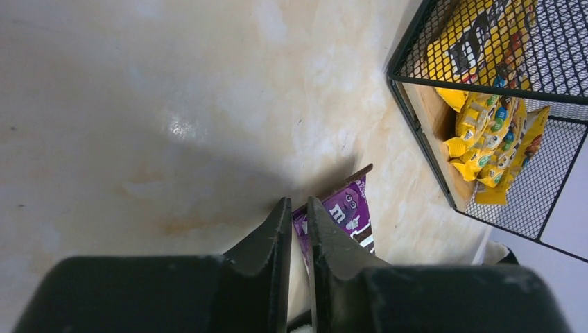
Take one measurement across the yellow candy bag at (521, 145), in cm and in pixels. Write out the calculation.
Actual span ≈ 12.5 cm
Edge pixels: (487, 203), (545, 107)
Apparent span = √((545 - 487)² + (203 - 107)²) = 112 px
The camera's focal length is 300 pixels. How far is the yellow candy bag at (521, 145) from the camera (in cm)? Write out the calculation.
Depth = focal length × actual span / apparent span = 300 × 12.5 / 112 = 33.5 cm
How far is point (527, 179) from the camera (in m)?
0.36
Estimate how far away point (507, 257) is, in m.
0.62
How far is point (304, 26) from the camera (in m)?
0.13
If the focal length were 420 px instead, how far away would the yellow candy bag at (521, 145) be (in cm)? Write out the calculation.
Depth = focal length × actual span / apparent span = 420 × 12.5 / 112 = 46.9 cm
